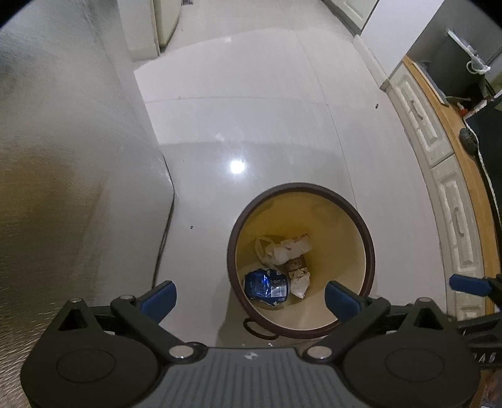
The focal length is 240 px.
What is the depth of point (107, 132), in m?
0.217
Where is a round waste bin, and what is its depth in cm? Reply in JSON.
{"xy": [291, 210], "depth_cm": 46.0}
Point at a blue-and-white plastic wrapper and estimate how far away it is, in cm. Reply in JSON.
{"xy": [267, 285], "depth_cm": 54.4}
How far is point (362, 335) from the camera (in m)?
0.069
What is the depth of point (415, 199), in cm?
74.8
